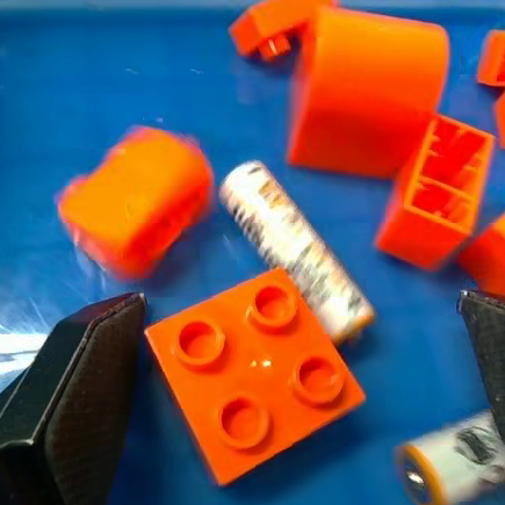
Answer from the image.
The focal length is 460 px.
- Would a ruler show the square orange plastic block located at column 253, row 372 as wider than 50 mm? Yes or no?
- No.
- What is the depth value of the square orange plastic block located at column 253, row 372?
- It's 87 mm away.
